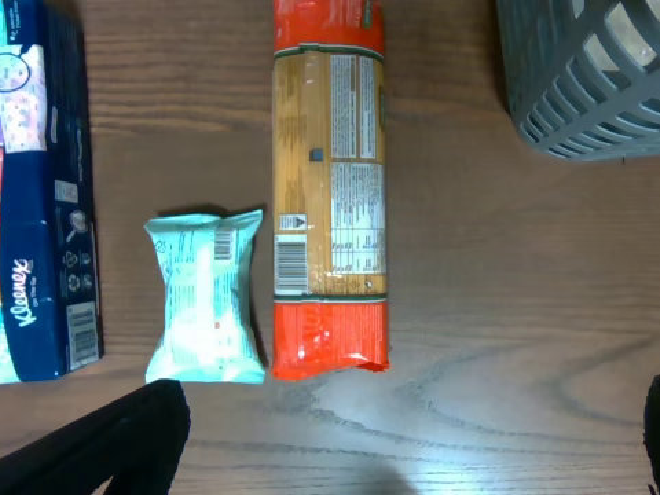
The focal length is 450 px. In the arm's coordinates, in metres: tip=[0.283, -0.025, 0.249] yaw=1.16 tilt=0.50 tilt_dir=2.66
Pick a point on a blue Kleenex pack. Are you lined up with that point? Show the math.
Blue Kleenex pack: at (24, 193)
Going straight down, the gripper lands at: (383, 306)
Error right in the image ≈ -0.241 m
Error up in the image ≈ 0.075 m
Image right, in the arm's axes = (cos(yaw), sin(yaw)) = (cos(1.16), sin(1.16)) = (0.399, 0.917)
Image up, in the arm's axes = (-sin(yaw), cos(yaw)) = (-0.917, 0.399)
Move = error right × image right + error up × image up = -0.241 × (0.399, 0.917) + 0.075 × (-0.917, 0.399) = (-0.165, -0.191) m
Target = tip + move = (0.283, -0.025) + (-0.165, -0.191) = (0.118, -0.216) m
Distance to move = √((-0.165)² + (-0.191)²) = 0.252 m
Lined up (within 0.02 m)? 0.252 ≥ 0.02, so no
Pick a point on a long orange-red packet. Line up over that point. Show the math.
Long orange-red packet: at (329, 193)
Going straight down, the gripper lands at: (383, 306)
Error right in the image ≈ -0.040 m
Error up in the image ≈ 0.081 m
Image right, in the arm's axes = (cos(yaw), sin(yaw)) = (cos(1.16), sin(1.16)) = (0.399, 0.917)
Image up, in the arm's axes = (-sin(yaw), cos(yaw)) = (-0.917, 0.399)
Move = error right × image right + error up × image up = -0.040 × (0.399, 0.917) + 0.081 × (-0.917, 0.399) = (-0.090, -0.004) m
Target = tip + move = (0.283, -0.025) + (-0.090, -0.004) = (0.193, -0.029) m
Distance to move = √((-0.090)² + (-0.004)²) = 0.090 m
Lined up before the move (within 0.02 m)? 0.090 ≥ 0.02, so no
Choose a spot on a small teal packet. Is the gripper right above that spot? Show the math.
Small teal packet: at (205, 297)
Going straight down, the gripper lands at: (383, 306)
Error right in the image ≈ -0.127 m
Error up in the image ≈ 0.006 m
Image right, in the arm's axes = (cos(yaw), sin(yaw)) = (cos(1.16), sin(1.16)) = (0.399, 0.917)
Image up, in the arm's axes = (-sin(yaw), cos(yaw)) = (-0.917, 0.399)
Move = error right × image right + error up × image up = -0.127 × (0.399, 0.917) + 0.006 × (-0.917, 0.399) = (-0.056, -0.114) m
Target = tip + move = (0.283, -0.025) + (-0.056, -0.114) = (0.227, -0.139) m
Distance to move = √((-0.056)² + (-0.114)²) = 0.127 m
Lined up (within 0.02 m)? 0.127 ≥ 0.02, so no
